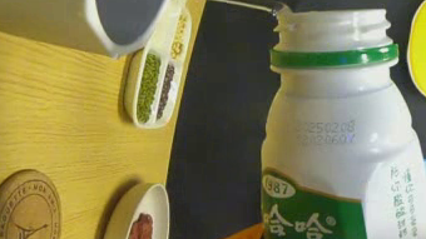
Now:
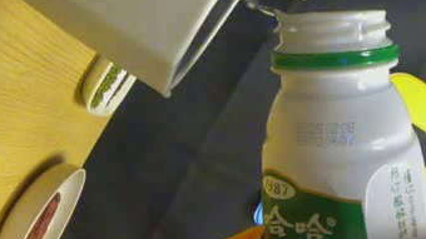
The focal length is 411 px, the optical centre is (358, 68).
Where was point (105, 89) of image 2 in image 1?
[149, 101]
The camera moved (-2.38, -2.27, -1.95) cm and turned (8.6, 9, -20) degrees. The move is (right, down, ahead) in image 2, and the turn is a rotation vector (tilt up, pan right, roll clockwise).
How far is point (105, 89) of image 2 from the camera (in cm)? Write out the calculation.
Same point in image 1: (149, 101)
Lens distortion: too large to triangulate
Depth ≈ 38.5 cm
